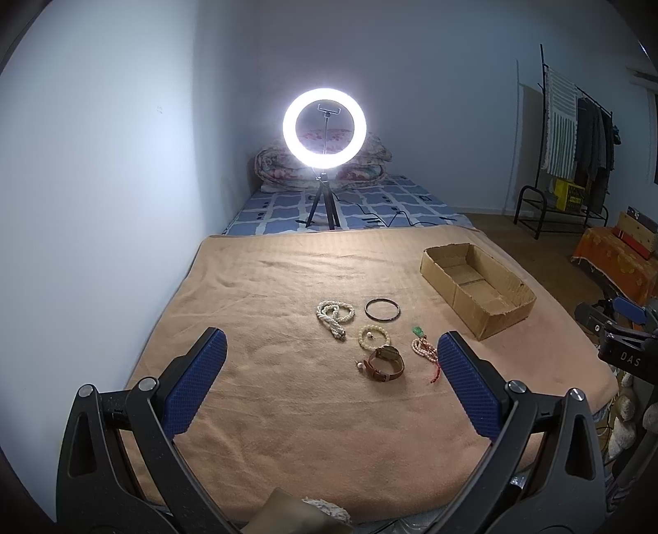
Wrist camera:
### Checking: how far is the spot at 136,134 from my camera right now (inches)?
14.2 in.

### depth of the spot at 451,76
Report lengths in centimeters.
142.5 cm.

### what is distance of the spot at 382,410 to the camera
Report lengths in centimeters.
30.6 cm.

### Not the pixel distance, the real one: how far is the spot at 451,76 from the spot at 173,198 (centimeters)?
204.7 cm.

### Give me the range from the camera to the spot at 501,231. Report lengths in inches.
67.0 in.

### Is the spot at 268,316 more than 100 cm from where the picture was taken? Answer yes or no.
No.

